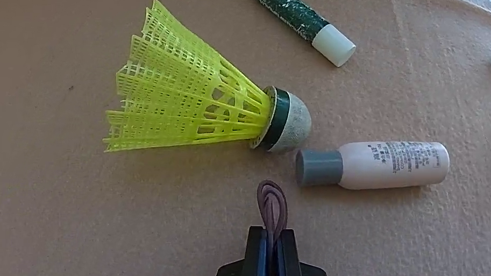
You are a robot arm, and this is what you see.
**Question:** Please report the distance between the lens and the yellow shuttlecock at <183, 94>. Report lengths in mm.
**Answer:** around 105 mm

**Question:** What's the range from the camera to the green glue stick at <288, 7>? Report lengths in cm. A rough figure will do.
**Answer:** around 17 cm

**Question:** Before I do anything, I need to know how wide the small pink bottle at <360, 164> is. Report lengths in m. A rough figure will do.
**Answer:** around 0.02 m

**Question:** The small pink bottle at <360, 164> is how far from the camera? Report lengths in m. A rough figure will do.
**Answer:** around 0.13 m

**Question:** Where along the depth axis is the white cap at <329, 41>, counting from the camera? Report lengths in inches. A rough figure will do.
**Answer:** around 6 in

